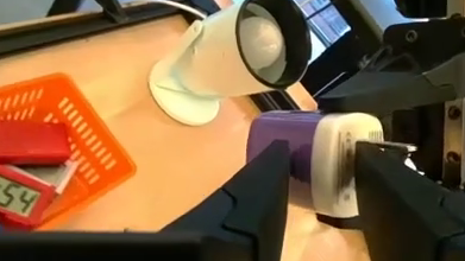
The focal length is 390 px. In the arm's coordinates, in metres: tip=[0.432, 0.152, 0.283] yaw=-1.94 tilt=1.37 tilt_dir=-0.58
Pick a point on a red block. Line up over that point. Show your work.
Red block: at (17, 141)
Going straight down, the gripper lands at: (319, 157)
Error right in the image ≈ -0.066 m
Error up in the image ≈ 0.141 m
Image right, in the arm's axes = (cos(yaw), sin(yaw)) = (cos(-1.94), sin(-1.94)) = (-0.361, -0.933)
Image up, in the arm's axes = (-sin(yaw), cos(yaw)) = (0.933, -0.361)
Move = error right × image right + error up × image up = -0.066 × (-0.361, -0.933) + 0.141 × (0.933, -0.361) = (0.155, 0.011) m
Goal = tip + move = (0.432, 0.152) + (0.155, 0.011) = (0.587, 0.163) m
Distance to move = √(0.155² + 0.011²) = 0.155 m
Lined up to begin with (within 0.02 m)? 0.155 ≥ 0.02, so no
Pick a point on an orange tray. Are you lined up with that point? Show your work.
Orange tray: at (44, 99)
Going straight down, the gripper lands at: (319, 157)
Error right in the image ≈ -0.070 m
Error up in the image ≈ 0.191 m
Image right, in the arm's axes = (cos(yaw), sin(yaw)) = (cos(-1.94), sin(-1.94)) = (-0.361, -0.933)
Image up, in the arm's axes = (-sin(yaw), cos(yaw)) = (0.933, -0.361)
Move = error right × image right + error up × image up = -0.070 × (-0.361, -0.933) + 0.191 × (0.933, -0.361) = (0.203, -0.004) m
Goal = tip + move = (0.432, 0.152) + (0.203, -0.004) = (0.635, 0.148) m
Distance to move = √(0.203² + (-0.004)²) = 0.203 m
Lined up (within 0.02 m)? 0.203 ≥ 0.02, so no
